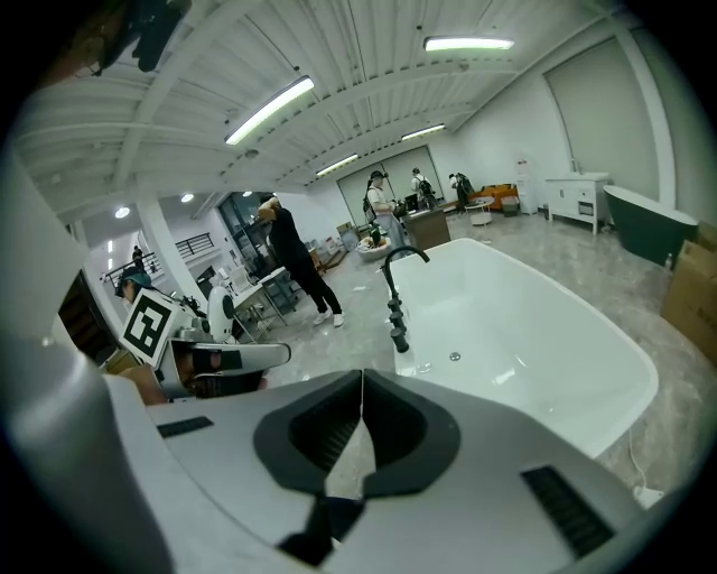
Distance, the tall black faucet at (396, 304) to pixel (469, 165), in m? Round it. Around 6.27 m
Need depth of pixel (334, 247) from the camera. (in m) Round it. Around 6.39 m
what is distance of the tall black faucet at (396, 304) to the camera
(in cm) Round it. Around 73 cm
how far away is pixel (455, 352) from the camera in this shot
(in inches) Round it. Around 37 in
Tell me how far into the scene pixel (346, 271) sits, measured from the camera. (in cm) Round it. Around 400 cm
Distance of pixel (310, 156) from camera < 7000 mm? Yes
